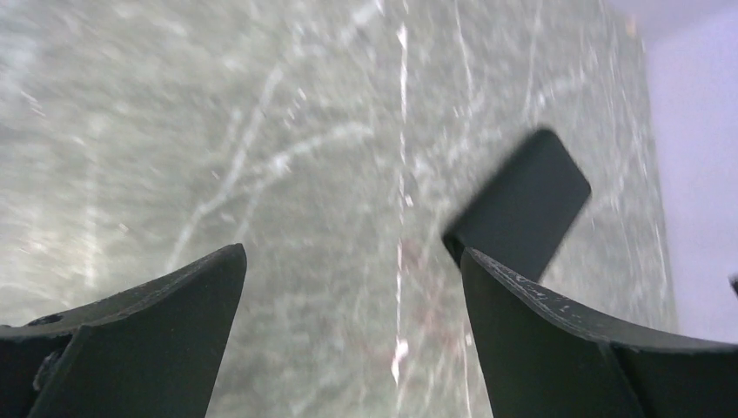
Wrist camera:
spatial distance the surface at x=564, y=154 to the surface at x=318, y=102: 30.4 cm.
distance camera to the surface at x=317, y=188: 28.7 cm.
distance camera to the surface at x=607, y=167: 56.9 cm.
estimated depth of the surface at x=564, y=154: 43.9 cm.
